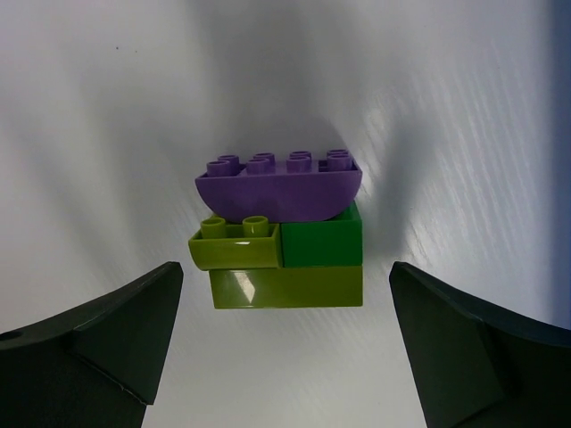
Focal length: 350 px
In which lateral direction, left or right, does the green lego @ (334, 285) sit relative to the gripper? right
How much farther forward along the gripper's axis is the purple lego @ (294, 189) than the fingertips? 0.013 m
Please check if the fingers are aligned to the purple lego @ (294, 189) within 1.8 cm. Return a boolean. false
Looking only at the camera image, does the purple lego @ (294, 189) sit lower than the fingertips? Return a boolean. false
